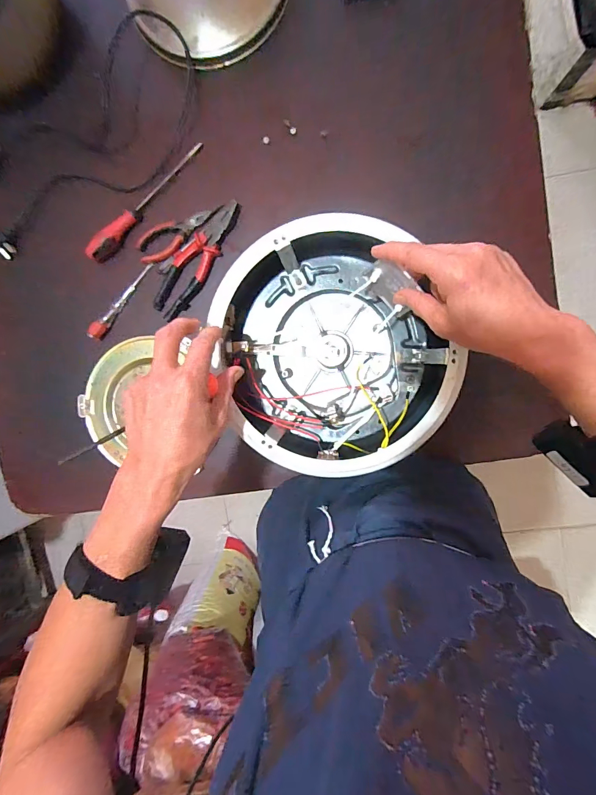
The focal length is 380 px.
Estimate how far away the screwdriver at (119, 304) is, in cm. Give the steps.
Edge pixels: (155, 265), (88, 336)
True size parallel to the image plane ≈ 16.1 cm
Size in the image = sqrt((155 - 88)^2 + (336 - 265)^2) = 98 px
Depth = focal length * true size / size in the image = 380 * 16.1 / 98 = 62.4 cm
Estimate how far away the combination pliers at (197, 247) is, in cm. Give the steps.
Edge pixels: (232, 201), (168, 321)
True size parallel to the image plane ≈ 21.6 cm
Size in the image = sqrt((232 - 168)^2 + (321 - 201)^2) = 136 px
Depth = focal length * true size / size in the image = 380 * 21.6 / 136 = 60.4 cm
